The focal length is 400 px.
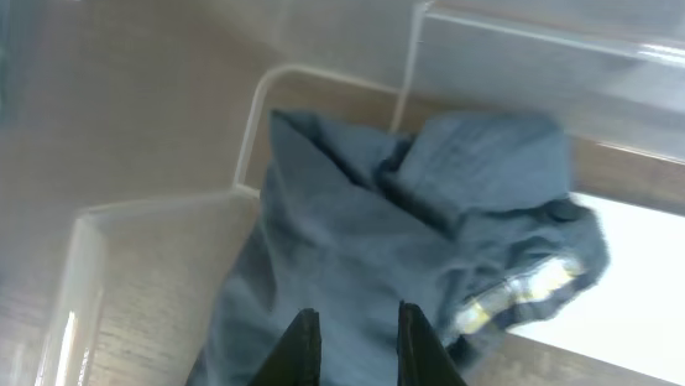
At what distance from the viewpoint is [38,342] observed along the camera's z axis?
0.830 ft

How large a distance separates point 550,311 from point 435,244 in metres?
0.06

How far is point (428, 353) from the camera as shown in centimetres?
7.0

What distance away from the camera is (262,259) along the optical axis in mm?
167

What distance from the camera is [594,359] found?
18.5 cm

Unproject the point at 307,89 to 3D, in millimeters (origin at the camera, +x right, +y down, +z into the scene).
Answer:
(-19, -55, 211)

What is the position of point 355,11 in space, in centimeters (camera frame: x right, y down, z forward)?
(0.7, -9.4, 20.6)

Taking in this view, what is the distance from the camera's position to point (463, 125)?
0.490ft

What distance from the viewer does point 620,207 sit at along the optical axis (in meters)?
0.18

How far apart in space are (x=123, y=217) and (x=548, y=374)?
0.24 meters

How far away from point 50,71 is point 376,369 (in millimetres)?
259

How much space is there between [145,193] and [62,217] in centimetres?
6.1

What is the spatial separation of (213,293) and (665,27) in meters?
0.26

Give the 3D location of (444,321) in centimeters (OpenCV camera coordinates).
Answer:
(3.9, 4.8, 15.3)

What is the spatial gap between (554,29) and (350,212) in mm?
134

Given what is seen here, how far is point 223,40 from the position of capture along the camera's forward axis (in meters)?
0.22

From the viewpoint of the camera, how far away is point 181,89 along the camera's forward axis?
228 millimetres

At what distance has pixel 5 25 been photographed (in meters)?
0.25

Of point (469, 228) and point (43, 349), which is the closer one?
point (469, 228)

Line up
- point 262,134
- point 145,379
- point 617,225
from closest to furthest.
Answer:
point 617,225 < point 262,134 < point 145,379

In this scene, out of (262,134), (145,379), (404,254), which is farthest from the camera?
(145,379)

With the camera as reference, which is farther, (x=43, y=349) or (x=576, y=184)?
(x=43, y=349)
